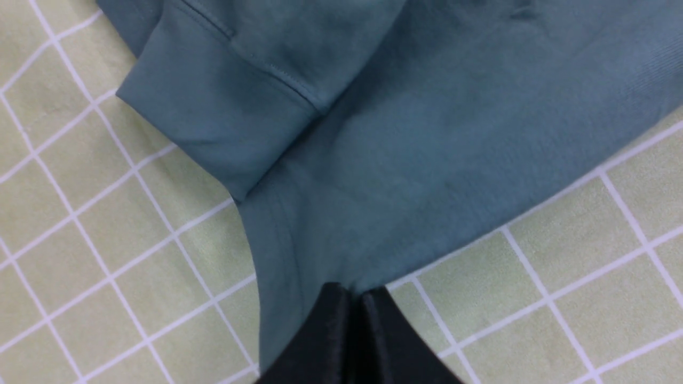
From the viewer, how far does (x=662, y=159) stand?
0.209m

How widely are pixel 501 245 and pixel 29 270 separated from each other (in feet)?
0.835

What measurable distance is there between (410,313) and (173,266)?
12.5cm

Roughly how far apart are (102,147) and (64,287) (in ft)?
0.269

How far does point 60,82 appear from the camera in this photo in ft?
0.839

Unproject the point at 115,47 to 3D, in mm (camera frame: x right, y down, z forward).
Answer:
(-118, -78, 250)

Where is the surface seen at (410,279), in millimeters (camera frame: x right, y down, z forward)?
(32, 39, 232)

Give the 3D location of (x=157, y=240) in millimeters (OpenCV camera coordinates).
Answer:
(-98, 22, 255)

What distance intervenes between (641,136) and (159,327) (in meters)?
0.252

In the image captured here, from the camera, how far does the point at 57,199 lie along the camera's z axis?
264mm

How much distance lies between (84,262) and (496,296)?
21.6 centimetres

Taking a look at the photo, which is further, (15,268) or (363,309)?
(15,268)

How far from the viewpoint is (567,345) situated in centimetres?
22.2

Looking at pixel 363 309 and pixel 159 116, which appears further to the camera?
pixel 159 116

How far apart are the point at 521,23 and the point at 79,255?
0.821 feet

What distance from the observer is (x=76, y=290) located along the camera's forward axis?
26.7 cm

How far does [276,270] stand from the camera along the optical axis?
23.4 centimetres

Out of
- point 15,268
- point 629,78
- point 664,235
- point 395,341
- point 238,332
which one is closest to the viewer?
point 395,341

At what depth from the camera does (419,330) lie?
0.233 meters

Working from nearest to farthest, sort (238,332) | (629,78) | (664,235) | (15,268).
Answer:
(629,78)
(664,235)
(238,332)
(15,268)

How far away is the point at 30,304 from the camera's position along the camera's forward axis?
0.273 m

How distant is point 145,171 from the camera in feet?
0.824

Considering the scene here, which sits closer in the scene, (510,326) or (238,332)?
(510,326)
